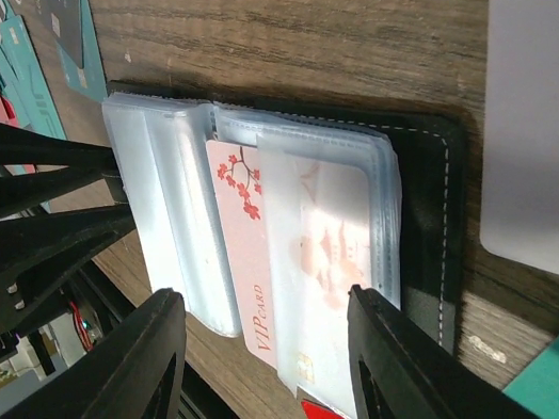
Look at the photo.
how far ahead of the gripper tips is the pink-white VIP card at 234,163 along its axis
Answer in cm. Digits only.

3.3

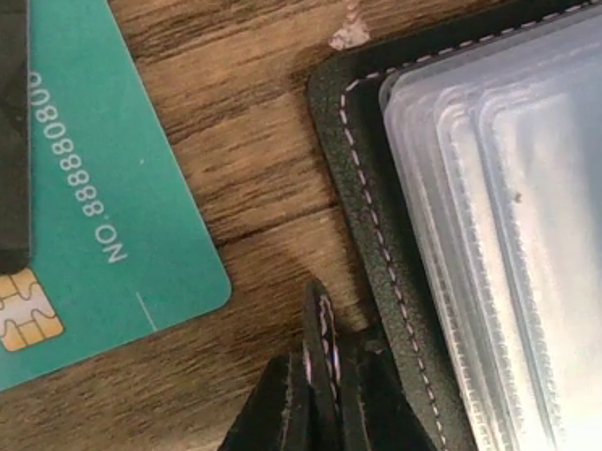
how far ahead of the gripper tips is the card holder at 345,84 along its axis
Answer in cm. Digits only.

0.8

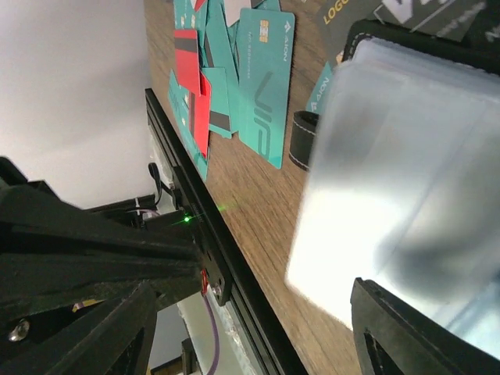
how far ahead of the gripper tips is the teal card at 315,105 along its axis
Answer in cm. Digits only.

7.8

